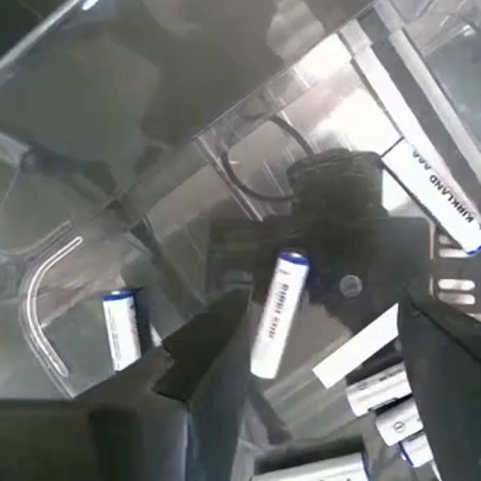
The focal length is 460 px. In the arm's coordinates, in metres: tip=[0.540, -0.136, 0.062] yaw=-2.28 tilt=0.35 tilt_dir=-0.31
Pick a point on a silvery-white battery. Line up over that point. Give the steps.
Silvery-white battery: at (275, 313)
Where the gripper would land: (326, 279)
Offset right in the image: about -0.018 m
Offset up in the image: about -0.013 m
Image right, in the arm's axes = (cos(yaw), sin(yaw)) = (cos(-2.28), sin(-2.28)) = (-0.651, -0.759)
Image up, in the arm's axes = (-sin(yaw), cos(yaw)) = (0.759, -0.651)
Move = offset right * image right + offset up * image up = -0.018 * (-0.651, -0.759) + (-0.013) * (0.759, -0.651) = (0.002, 0.022) m
Target = tip + move = (0.540, -0.136) + (0.002, 0.022) = (0.542, -0.114) m
Distance to move = sqrt(0.002^2 + 0.022^2) = 0.022 m
Lined up to begin with (within 0.02 m)? 0.022 >= 0.02, so no
